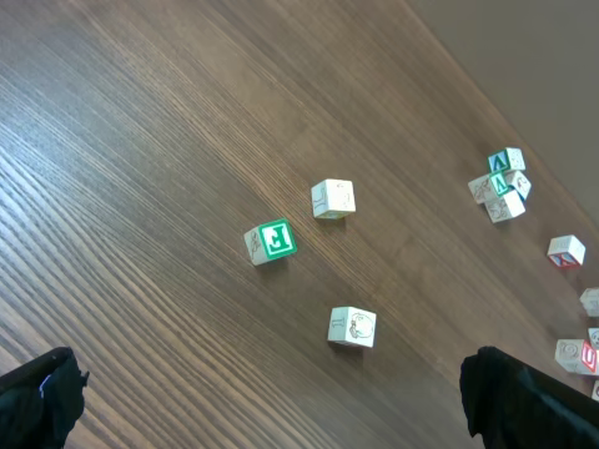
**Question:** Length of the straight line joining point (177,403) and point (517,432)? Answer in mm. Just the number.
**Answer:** 269

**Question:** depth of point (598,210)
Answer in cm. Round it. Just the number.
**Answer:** 63

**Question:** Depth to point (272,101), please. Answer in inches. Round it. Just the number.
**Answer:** 16

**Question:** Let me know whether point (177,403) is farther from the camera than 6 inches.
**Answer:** Yes

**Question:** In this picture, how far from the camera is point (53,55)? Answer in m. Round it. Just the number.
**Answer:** 0.31

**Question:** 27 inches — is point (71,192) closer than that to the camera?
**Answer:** Yes

